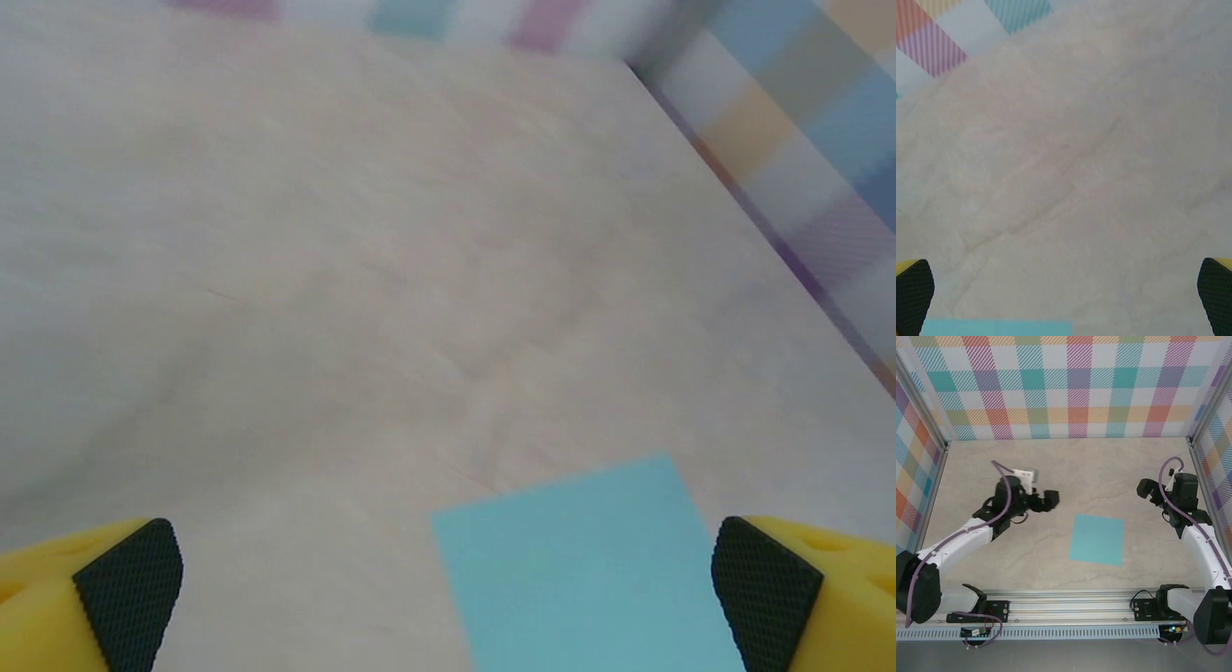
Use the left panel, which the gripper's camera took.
Could you tell me the side and height adjustment to line the gripper up with the sheet near column 588, row 567? Roughly is fine.

Right by 8 cm, down by 18 cm

How far ahead, along the approach direction, is the sheet near column 588, row 567 from the gripper fingers? Roughly is fine.

15 cm

